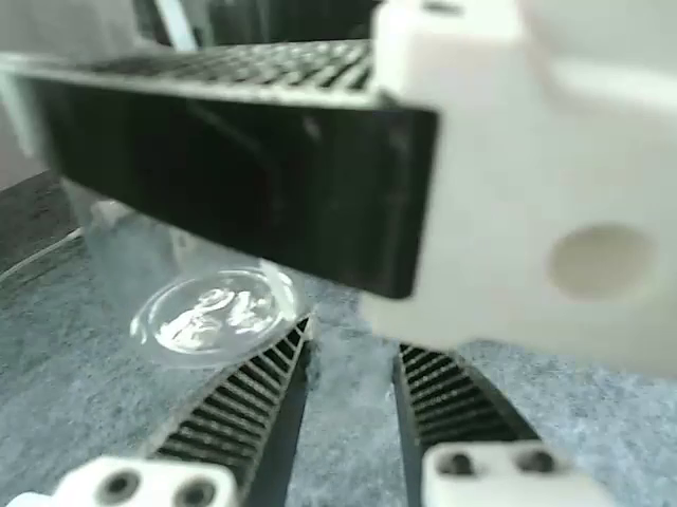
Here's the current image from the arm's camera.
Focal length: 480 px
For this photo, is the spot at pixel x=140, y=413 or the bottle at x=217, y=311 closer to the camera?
the spot at pixel x=140, y=413
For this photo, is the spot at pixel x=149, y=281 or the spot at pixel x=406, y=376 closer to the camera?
the spot at pixel x=406, y=376
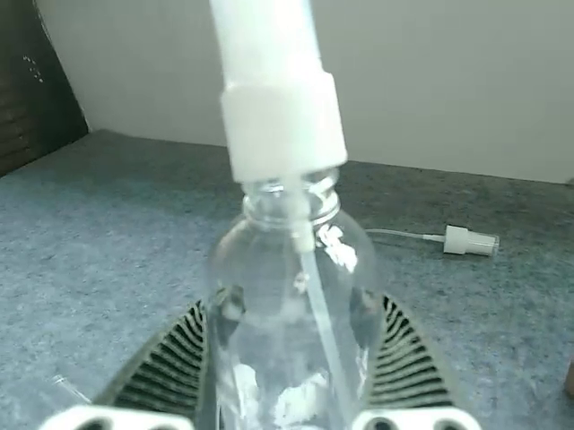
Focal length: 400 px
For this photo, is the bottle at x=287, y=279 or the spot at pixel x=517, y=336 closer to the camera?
the bottle at x=287, y=279
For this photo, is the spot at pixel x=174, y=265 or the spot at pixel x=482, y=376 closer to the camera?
the spot at pixel x=482, y=376
